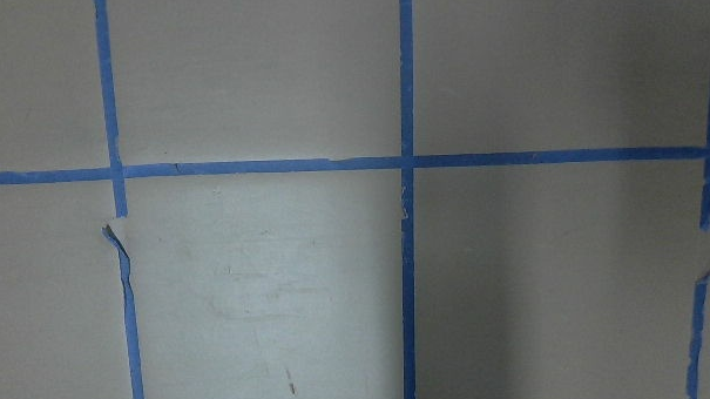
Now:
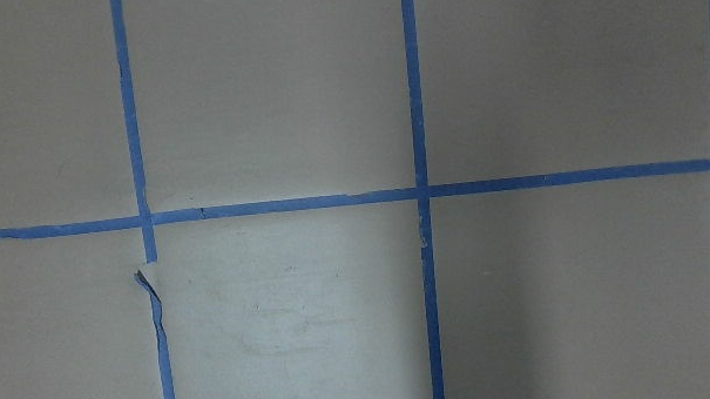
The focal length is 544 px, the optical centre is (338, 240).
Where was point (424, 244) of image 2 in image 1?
[405, 215]
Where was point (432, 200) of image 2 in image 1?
[416, 170]
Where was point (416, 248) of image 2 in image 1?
[396, 218]
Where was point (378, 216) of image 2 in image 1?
[360, 184]
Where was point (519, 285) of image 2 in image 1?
[499, 264]
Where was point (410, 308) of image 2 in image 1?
[386, 280]
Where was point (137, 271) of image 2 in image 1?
[106, 225]
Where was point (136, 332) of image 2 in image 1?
[102, 289]
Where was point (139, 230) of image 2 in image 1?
[109, 183]
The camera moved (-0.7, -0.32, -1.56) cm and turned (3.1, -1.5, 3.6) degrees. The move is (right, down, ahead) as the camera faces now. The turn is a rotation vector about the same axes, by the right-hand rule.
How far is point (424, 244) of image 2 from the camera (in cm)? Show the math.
Match in image 1: (405, 215)
Lens distortion: small
With the camera's turn undone = (405, 215) rotated by (-3.1, 1.5, -3.6) degrees = (419, 240)
Disparity in x = 419 − 424 = -5 px, too small to triangulate
Estimated depth ≈ 46.7 cm
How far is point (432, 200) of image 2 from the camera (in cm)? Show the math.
Match in image 1: (416, 170)
Lens distortion: small
With the camera's turn undone = (416, 170) rotated by (-3.1, 1.5, -3.6) degrees = (426, 194)
Disparity in x = 426 − 432 = -6 px, too small to triangulate
Estimated depth ≈ 46.2 cm
